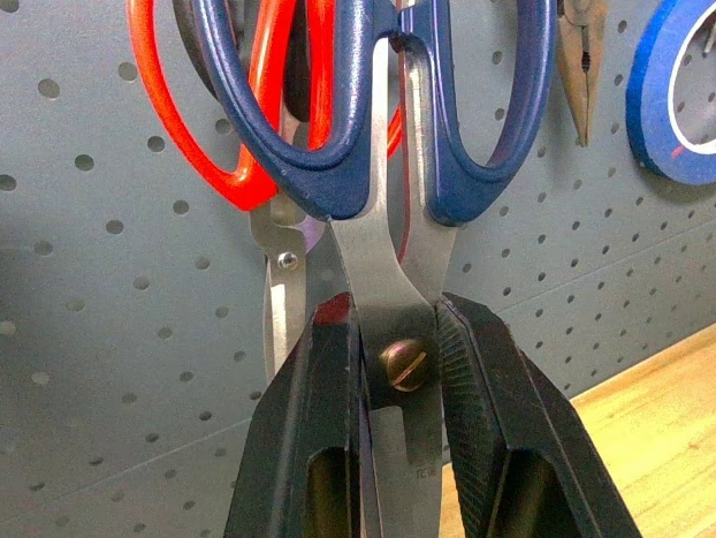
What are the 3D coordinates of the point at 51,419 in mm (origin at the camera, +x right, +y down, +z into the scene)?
(-136, 67, 197)

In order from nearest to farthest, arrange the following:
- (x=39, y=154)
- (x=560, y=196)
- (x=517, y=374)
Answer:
(x=517, y=374) → (x=39, y=154) → (x=560, y=196)

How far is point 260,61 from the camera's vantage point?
0.368 ft

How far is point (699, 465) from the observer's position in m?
0.265

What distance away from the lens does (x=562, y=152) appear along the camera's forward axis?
0.239m

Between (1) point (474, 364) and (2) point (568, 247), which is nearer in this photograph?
(1) point (474, 364)

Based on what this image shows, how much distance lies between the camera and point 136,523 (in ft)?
0.771

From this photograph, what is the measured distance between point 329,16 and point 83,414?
0.649 ft

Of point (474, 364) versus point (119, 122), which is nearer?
point (474, 364)

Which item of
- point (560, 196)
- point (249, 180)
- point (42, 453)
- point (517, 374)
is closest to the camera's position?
point (517, 374)

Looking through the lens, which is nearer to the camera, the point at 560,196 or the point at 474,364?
the point at 474,364

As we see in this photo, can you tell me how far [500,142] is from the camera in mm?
100

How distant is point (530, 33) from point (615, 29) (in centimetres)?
16.9

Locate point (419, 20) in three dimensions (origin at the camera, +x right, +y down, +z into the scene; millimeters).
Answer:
(12, -47, 85)

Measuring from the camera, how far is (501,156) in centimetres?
9.6

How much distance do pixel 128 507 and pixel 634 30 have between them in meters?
0.356

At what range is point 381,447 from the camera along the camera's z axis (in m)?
0.094

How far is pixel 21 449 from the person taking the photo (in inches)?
7.76

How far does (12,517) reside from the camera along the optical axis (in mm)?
208

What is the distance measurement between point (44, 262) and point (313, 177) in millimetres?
146

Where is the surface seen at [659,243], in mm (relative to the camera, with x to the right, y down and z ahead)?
(203, -17, 304)

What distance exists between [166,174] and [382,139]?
11.9 cm
